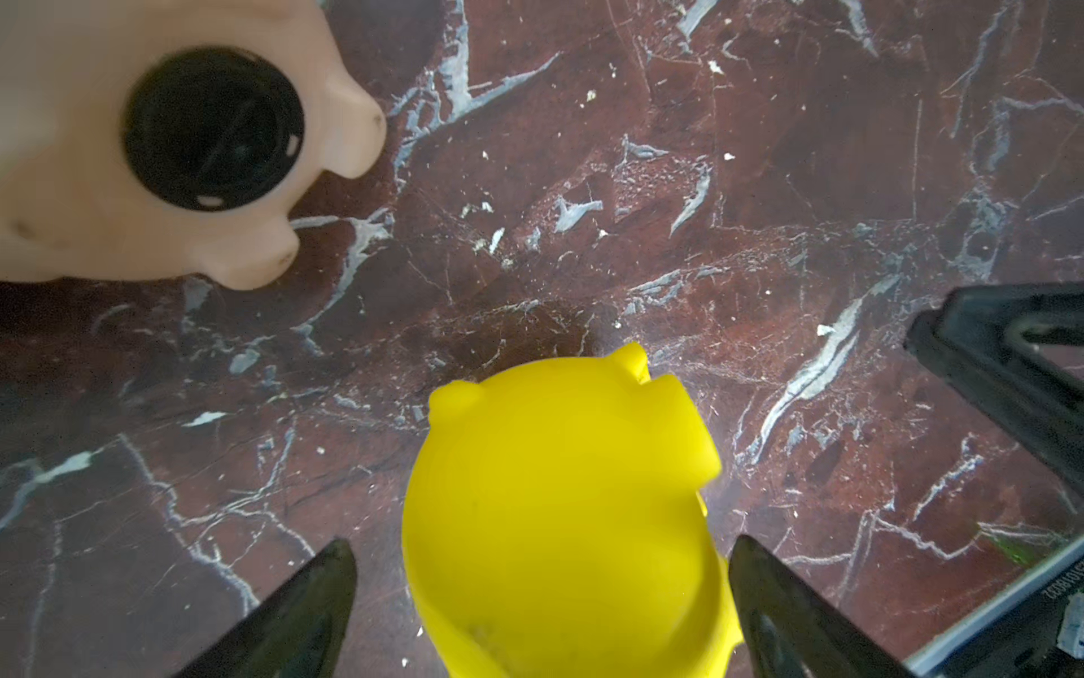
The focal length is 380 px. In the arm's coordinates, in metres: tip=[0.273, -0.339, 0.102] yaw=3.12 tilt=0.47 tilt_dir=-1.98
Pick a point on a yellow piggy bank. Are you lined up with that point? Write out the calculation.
Yellow piggy bank: at (557, 486)
Where the gripper would land: (540, 552)
Gap right in the picture ≈ 0.005 m
Gap up in the picture ≈ 0.015 m
Picture right, in the arm's axes = (cos(yaw), sin(yaw)) = (cos(3.12), sin(3.12)) = (-1.000, 0.022)
Picture up, in the arm's axes = (-sin(yaw), cos(yaw)) = (-0.022, -1.000)
Move = gap right × picture right + gap up × picture up = 0.005 × (-1.000, 0.022) + 0.015 × (-0.022, -1.000) = (-0.005, -0.015) m
New position = tip + move = (0.273, -0.339) + (-0.005, -0.015) = (0.268, -0.354) m
Distance to move = √((-0.005)² + (-0.015)²) = 0.016 m
Lined up (within 0.02 m)? 0.016 < 0.02, so yes
